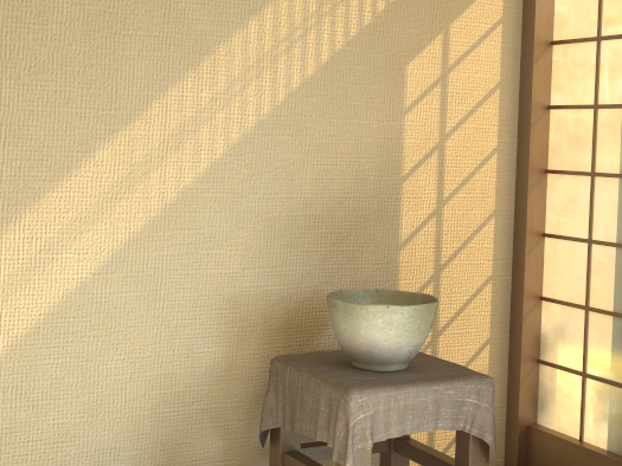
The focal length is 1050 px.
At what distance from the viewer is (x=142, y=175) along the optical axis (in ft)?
11.1

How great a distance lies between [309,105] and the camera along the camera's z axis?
3.66m

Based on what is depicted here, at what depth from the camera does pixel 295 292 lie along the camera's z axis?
12.2 feet

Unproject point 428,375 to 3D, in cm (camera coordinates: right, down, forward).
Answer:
(37, 44, 330)

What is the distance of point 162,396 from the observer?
350cm

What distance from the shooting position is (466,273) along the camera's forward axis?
4058 millimetres

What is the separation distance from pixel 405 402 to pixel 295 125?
1.06m

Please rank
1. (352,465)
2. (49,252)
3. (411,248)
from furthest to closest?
1. (411,248)
2. (49,252)
3. (352,465)

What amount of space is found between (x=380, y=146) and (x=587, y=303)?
3.18 ft

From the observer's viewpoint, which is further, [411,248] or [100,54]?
[411,248]

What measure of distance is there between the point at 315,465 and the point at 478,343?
3.38 feet

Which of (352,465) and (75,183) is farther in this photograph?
(75,183)

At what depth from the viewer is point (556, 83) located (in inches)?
159

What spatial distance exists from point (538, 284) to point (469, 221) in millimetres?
385

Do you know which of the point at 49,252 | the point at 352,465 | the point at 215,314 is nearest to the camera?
the point at 352,465

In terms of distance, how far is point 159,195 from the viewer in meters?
3.43

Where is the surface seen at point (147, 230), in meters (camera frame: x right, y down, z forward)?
(-0.53, -0.01, 3.42)

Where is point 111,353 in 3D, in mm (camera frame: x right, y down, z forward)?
(-641, 386, 3403)

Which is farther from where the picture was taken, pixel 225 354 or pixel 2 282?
pixel 225 354

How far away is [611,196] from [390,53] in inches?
37.6

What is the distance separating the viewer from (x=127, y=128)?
11.0 ft

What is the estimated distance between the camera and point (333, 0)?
3.67 metres

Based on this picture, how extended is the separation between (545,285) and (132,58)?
1.85 metres
